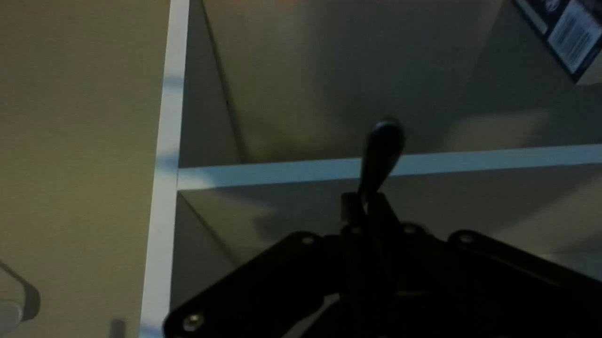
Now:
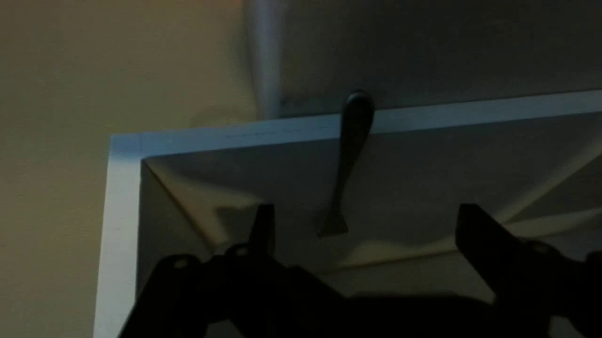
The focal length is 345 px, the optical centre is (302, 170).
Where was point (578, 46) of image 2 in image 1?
out of view
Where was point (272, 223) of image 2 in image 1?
on the gripper
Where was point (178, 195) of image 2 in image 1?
[209, 15]
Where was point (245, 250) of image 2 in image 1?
on the gripper
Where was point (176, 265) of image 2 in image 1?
on the gripper
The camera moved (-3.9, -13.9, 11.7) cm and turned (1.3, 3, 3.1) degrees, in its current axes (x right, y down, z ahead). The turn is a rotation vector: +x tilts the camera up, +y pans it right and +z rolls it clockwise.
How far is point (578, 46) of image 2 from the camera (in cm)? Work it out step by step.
Match in image 1: out of view, so can't triangulate
Depth by eye ~ 14.8 cm
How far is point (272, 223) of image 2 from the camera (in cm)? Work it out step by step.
Match in image 1: it moves with the camera, so can't triangulate
Depth by eye ~ 14.4 cm
